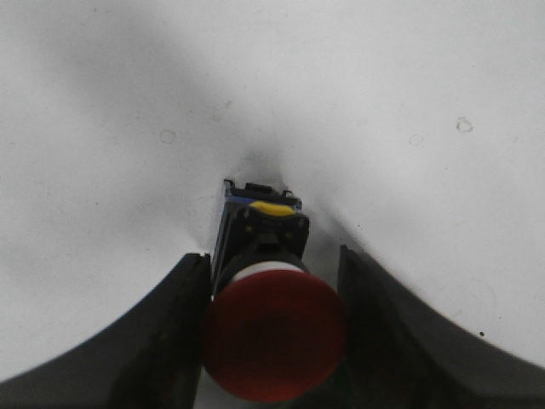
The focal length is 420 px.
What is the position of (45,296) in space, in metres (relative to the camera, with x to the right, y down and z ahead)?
(-0.090, 0.044, 0.166)

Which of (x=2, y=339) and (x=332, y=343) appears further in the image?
(x=2, y=339)

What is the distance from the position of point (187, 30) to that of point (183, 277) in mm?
87

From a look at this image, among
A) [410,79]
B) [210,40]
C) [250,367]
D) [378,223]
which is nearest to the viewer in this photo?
[250,367]

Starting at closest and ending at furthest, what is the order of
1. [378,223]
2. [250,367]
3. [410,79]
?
[250,367] → [410,79] → [378,223]

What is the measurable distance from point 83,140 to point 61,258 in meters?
0.048

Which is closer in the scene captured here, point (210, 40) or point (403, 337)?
point (403, 337)

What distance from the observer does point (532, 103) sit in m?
0.192

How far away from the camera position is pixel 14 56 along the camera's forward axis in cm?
13.6

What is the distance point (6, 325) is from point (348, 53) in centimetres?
17.2

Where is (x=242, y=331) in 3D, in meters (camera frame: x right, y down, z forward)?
(-0.007, 0.035, 0.100)

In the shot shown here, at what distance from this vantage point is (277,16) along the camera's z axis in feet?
0.498

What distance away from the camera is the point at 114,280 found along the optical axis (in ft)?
0.560

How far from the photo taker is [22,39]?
13.5cm

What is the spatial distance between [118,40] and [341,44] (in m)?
0.080

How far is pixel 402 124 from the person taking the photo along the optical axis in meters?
0.179

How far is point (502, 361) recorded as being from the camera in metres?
0.069

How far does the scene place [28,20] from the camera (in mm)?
133

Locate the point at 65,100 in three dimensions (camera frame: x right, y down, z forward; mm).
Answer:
(-71, -29, 144)

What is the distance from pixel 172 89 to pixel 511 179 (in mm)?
164

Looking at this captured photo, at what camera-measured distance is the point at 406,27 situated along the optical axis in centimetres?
16.5

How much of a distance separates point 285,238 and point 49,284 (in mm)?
98

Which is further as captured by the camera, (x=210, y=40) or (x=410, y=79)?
(x=410, y=79)
